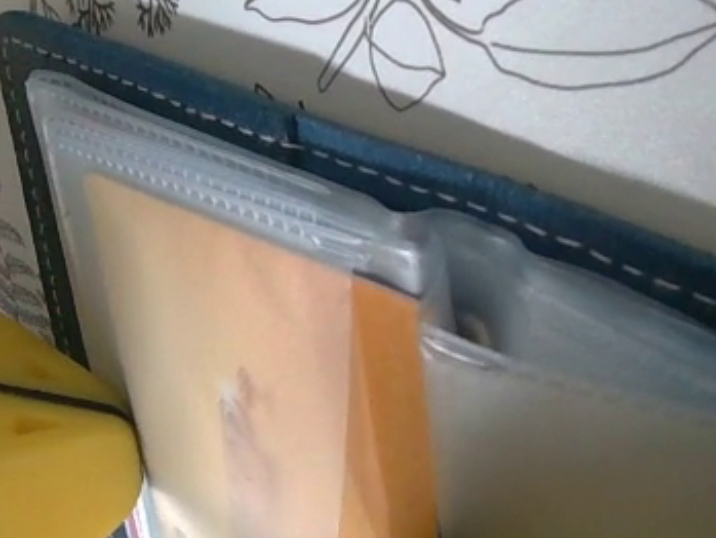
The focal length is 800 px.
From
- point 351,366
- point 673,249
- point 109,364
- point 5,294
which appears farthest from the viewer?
point 5,294

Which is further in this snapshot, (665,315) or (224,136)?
(224,136)

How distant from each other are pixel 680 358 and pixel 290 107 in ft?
0.16

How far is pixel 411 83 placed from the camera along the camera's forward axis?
0.07m

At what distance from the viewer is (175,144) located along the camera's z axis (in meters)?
0.09

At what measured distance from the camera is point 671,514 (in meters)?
0.07

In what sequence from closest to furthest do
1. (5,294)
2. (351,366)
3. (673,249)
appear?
1. (673,249)
2. (351,366)
3. (5,294)

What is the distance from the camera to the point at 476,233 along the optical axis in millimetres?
70

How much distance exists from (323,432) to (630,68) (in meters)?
0.05

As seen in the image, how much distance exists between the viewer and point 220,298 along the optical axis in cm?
9.7

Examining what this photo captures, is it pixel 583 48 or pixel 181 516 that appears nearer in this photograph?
pixel 583 48

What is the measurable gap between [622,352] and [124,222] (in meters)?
0.07

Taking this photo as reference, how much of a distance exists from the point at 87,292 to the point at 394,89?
6.6cm

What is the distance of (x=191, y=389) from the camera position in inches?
4.30

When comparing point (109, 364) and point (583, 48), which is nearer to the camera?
point (583, 48)

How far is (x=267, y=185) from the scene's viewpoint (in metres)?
0.08

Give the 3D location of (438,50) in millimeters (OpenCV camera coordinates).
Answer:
(7, -19, 72)

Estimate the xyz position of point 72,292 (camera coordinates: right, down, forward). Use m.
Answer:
(-0.044, 0.004, 0.126)

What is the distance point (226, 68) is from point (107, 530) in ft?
0.23

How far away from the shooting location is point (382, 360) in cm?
7.9

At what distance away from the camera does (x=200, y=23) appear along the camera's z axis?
3.68 inches

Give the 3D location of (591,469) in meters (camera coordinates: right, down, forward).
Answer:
(0.021, 0.018, 0.069)
